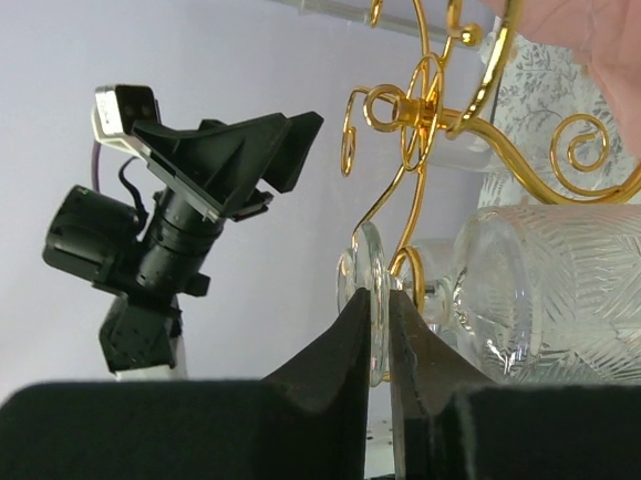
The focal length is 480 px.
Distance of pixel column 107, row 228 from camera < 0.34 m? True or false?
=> false
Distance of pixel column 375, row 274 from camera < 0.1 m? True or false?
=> false
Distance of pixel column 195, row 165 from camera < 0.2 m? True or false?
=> false
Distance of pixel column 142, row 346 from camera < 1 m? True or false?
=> true
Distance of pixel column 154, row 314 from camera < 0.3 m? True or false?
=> false
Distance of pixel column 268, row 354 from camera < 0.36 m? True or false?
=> false
